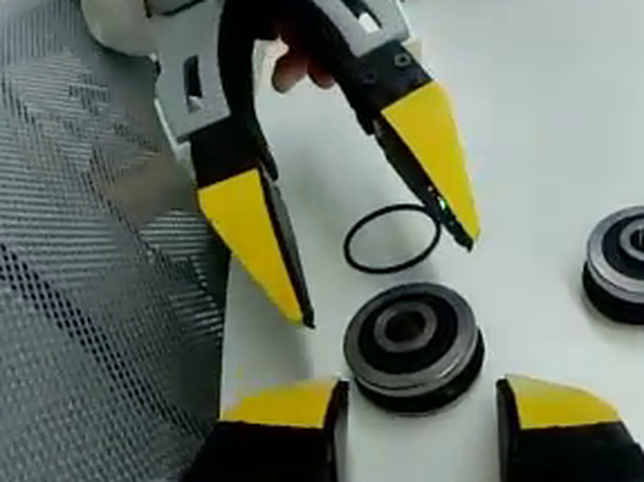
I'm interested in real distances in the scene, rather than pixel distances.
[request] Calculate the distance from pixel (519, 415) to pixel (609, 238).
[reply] The distance of pixel (519, 415) from pixel (609, 238) is about 8.4cm.
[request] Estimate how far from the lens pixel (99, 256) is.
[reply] The distance from the camera to pixel (99, 256) is 20.4cm.
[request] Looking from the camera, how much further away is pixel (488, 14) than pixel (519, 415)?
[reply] The offset in depth of pixel (488, 14) relative to pixel (519, 415) is 31.9cm.
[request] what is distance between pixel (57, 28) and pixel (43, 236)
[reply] Measured in 3D, the distance from pixel (57, 28) to pixel (43, 236) is 14.6cm.
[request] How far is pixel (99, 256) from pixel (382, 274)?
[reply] distance from pixel (99, 256) to pixel (382, 274) is roughly 12.8cm
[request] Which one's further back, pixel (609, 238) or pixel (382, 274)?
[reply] Comparing pixel (609, 238) with pixel (382, 274), the object at greater depth is pixel (382, 274).
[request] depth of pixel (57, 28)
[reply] Pixel (57, 28) lies at roughly 24.0cm from the camera.
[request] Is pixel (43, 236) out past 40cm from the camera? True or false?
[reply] false
